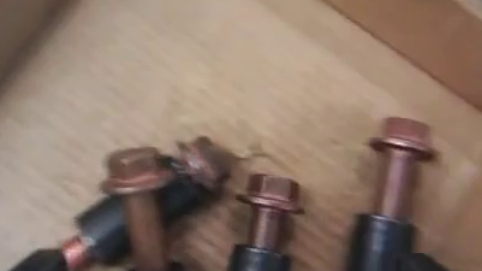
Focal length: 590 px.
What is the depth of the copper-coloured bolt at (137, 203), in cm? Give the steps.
Physical size: about 3.3 cm
Opposite edges: (135, 267), (140, 147)
Size in pixels = sqrt((140 - 135)^2 + (267 - 147)^2) = 120 px
Depth = focal length * physical size / size in pixels = 590 * 3.3 / 120 = 16.2 cm
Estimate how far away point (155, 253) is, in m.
0.16
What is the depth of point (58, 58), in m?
0.19
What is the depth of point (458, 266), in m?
0.17
